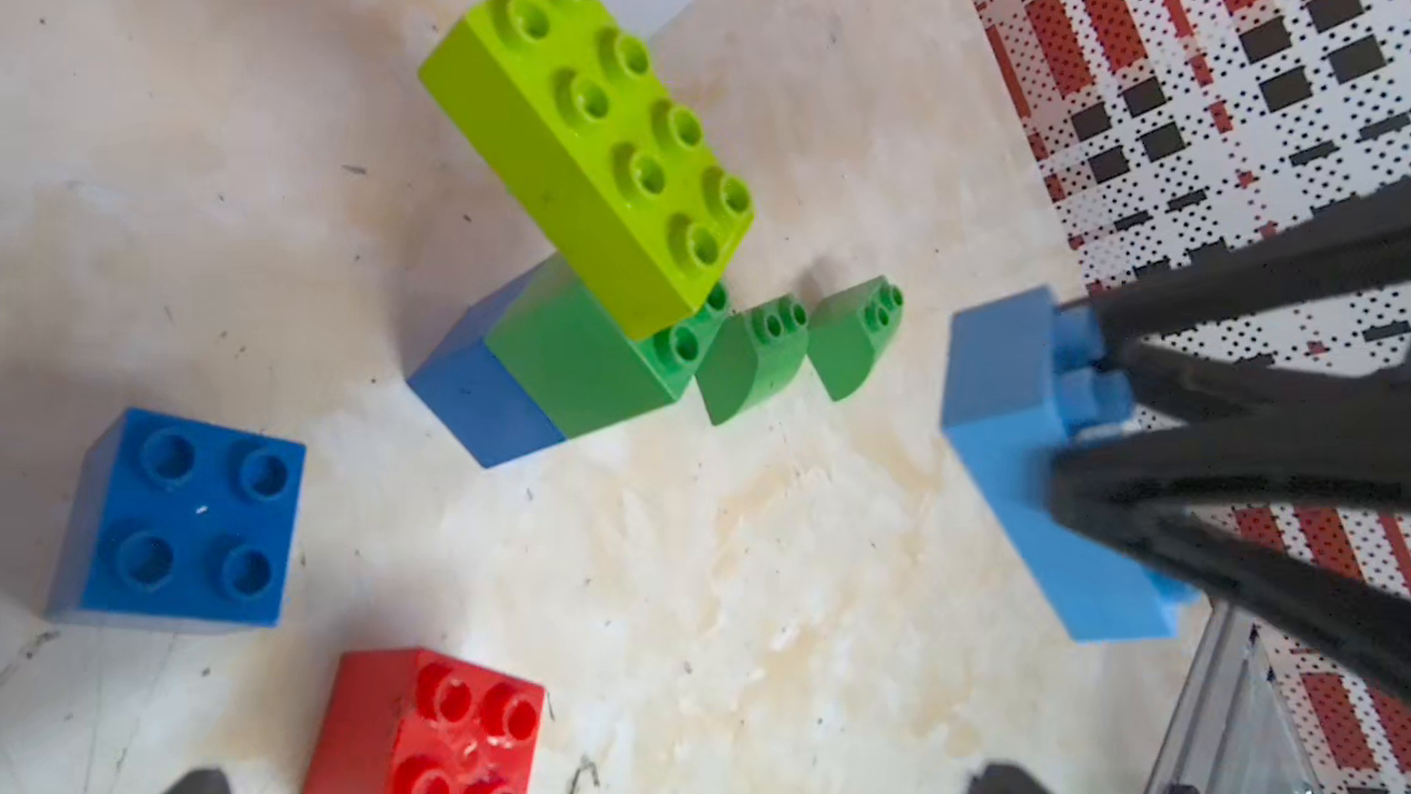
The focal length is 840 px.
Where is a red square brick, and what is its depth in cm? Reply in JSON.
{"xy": [426, 756], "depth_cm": 16.0}
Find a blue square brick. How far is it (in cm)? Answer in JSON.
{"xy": [178, 520], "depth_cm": 14.2}
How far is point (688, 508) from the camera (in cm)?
27.4
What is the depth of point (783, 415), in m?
0.32
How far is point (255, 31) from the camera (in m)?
0.22
